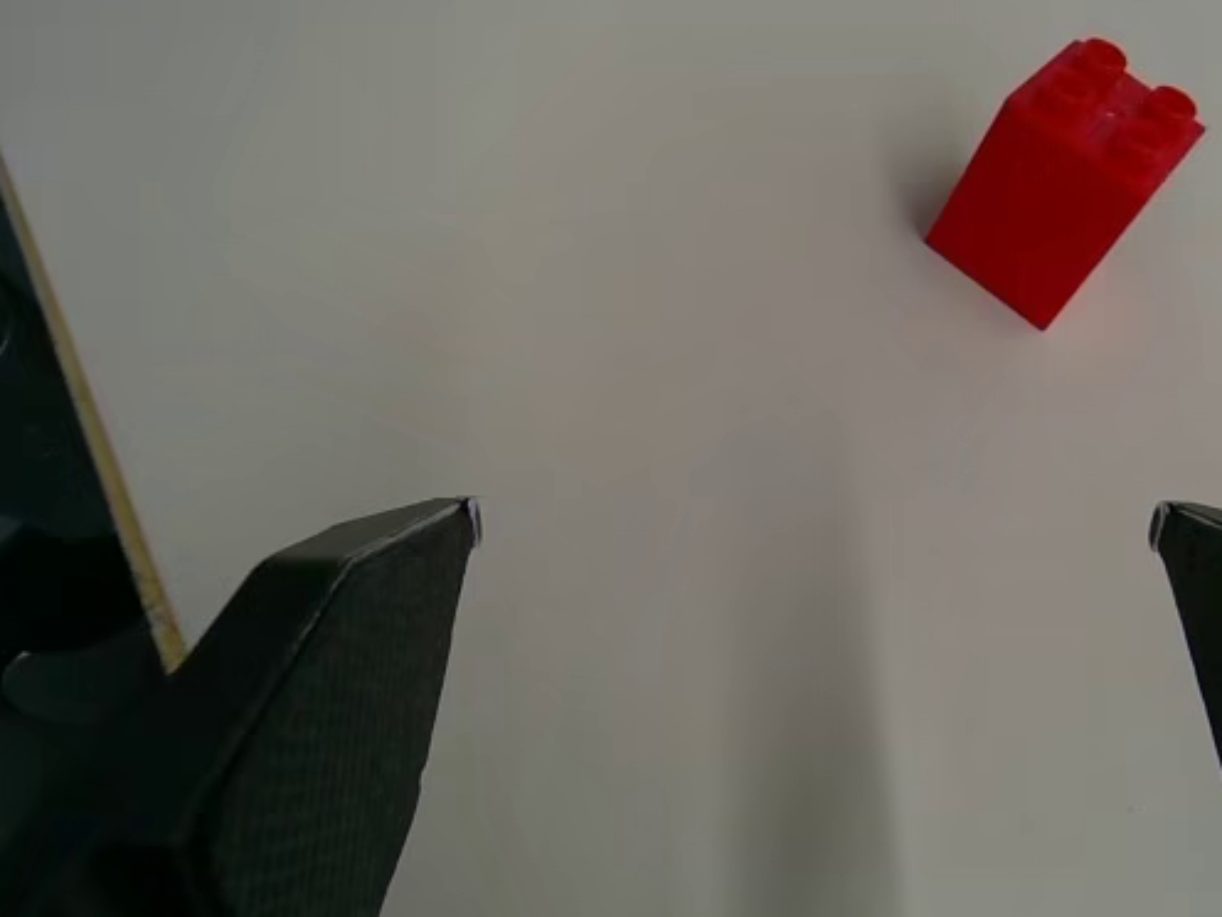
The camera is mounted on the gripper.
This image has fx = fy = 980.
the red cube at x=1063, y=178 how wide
3.2 centimetres.
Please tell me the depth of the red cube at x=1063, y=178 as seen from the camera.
17.9 centimetres.
